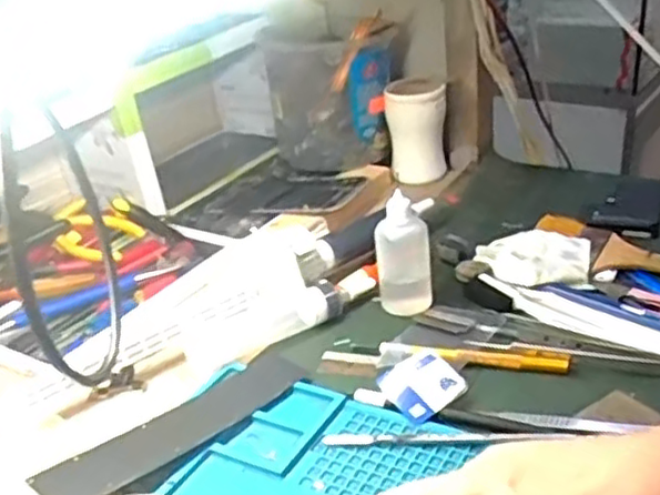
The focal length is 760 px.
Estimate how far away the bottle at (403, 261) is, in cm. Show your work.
Edge pixels: (397, 188), (408, 317)
True size ≈ 8.5 cm
Size in the image = sqrt((408 - 397)^2 + (317 - 188)^2) = 129 px
Depth = focal length * true size / size in the image = 760 * 8.5 / 129 = 50.1 cm
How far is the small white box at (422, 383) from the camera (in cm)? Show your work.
Edge pixels: (390, 404), (447, 361)
True size ≈ 4.2 cm
Size in the image = sqrt((447 - 390)^2 + (404 - 361)^2) = 71 px
Depth = focal length * true size / size in the image = 760 * 4.2 / 71 = 45.0 cm
